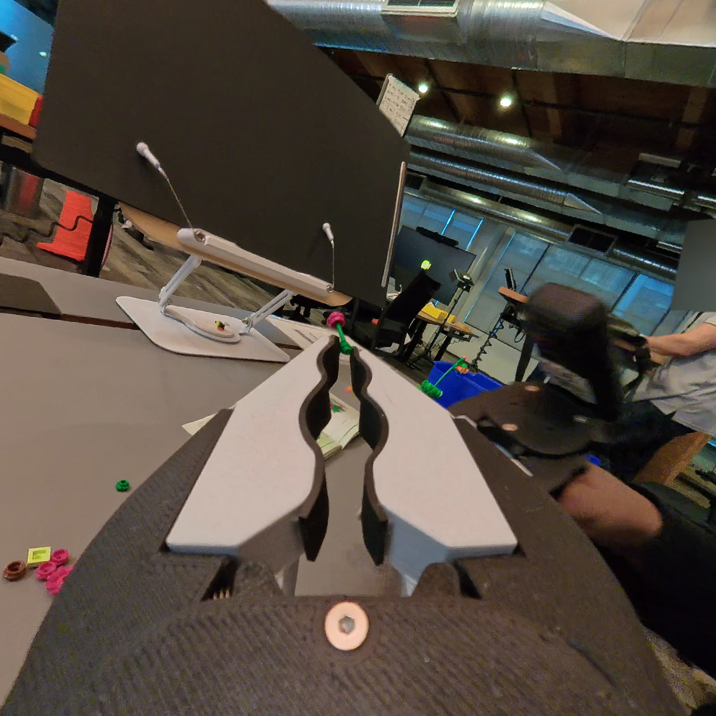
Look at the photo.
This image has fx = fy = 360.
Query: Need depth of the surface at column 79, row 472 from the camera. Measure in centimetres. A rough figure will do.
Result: 22 cm.
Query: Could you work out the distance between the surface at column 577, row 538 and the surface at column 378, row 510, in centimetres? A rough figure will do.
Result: 4 cm.
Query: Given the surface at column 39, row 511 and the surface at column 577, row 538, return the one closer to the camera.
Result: The surface at column 577, row 538.
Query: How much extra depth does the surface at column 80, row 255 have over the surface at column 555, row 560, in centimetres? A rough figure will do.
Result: 246 cm.
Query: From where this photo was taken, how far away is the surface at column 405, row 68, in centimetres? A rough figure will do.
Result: 475 cm.
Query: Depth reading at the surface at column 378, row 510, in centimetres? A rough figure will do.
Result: 7 cm.
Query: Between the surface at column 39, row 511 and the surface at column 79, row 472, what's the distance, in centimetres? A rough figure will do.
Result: 4 cm.
